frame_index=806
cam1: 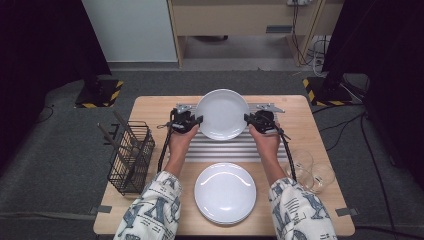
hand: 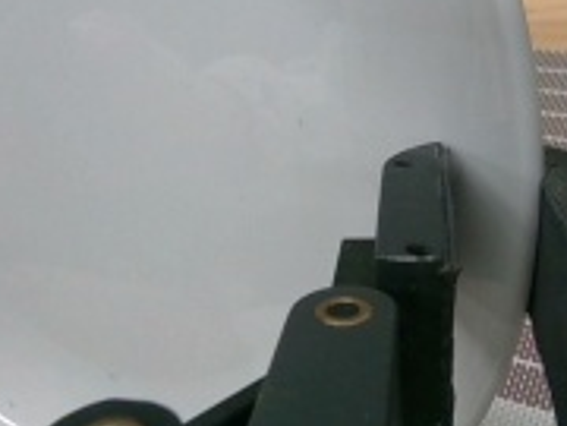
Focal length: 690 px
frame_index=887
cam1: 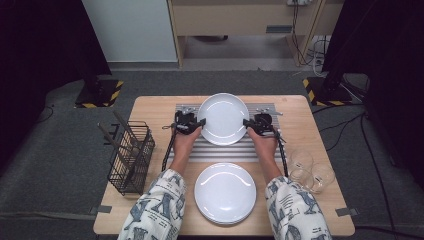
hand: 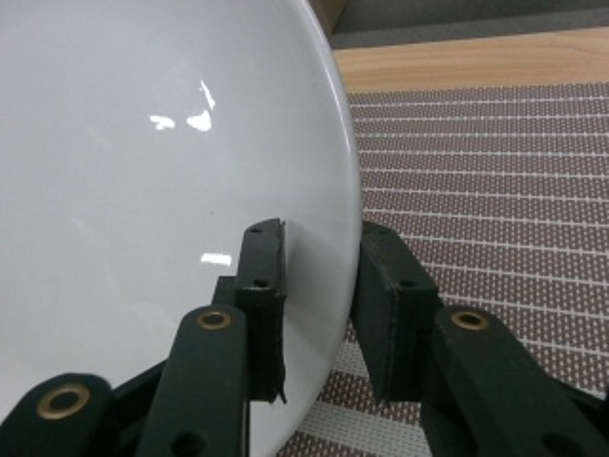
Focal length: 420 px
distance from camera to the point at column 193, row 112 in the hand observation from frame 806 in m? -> Approximately 0.148 metres
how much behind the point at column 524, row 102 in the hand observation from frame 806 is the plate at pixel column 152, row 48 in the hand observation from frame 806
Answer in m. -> Approximately 0.067 metres
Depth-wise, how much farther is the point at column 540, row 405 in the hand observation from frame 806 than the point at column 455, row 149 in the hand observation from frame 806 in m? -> Approximately 0.085 metres
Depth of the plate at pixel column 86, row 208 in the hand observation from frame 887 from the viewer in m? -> Approximately 0.147 metres
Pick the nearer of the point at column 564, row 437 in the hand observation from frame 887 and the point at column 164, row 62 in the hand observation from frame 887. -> The point at column 564, row 437 in the hand observation from frame 887
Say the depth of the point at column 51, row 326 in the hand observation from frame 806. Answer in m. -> Approximately 0.190 metres
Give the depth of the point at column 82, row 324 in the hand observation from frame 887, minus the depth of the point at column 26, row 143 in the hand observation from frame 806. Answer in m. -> -0.037 metres
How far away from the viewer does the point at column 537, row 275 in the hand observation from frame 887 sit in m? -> Approximately 0.153 metres
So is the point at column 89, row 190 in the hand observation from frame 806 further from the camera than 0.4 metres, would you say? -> No
